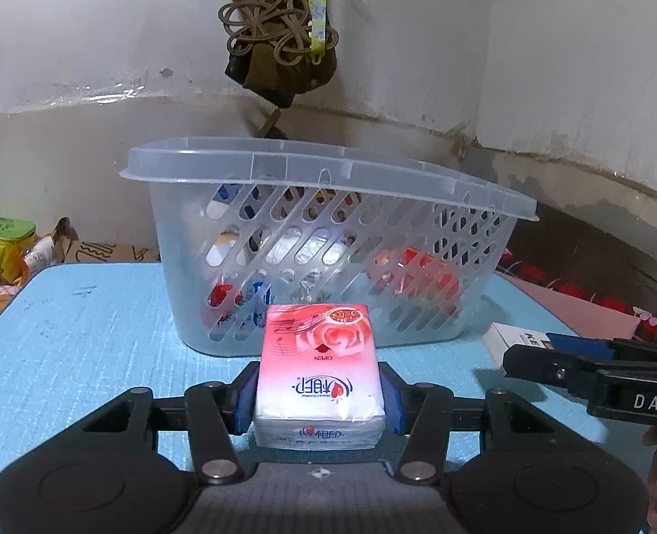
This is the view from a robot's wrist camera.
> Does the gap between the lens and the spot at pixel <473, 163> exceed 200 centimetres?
no
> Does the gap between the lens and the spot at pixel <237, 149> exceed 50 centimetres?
no
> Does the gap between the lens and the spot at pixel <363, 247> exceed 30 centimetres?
no
